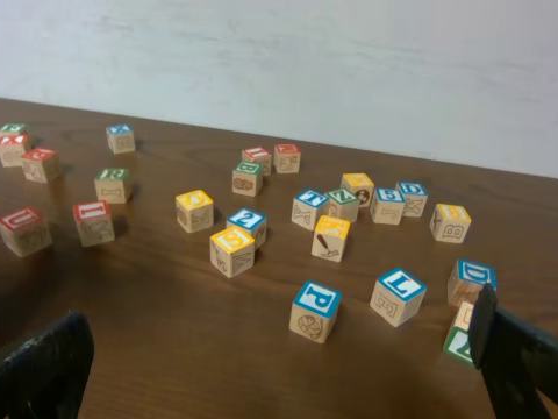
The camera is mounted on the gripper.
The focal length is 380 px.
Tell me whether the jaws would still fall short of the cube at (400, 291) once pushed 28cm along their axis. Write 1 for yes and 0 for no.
0
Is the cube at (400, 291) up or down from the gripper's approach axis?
Down
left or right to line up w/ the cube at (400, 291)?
Right
